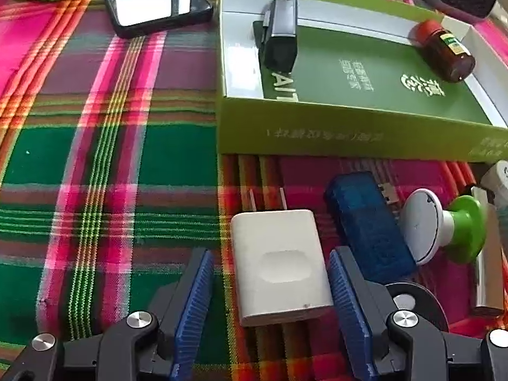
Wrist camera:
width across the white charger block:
3.1 centimetres
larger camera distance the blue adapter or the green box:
the green box
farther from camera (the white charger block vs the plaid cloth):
the plaid cloth
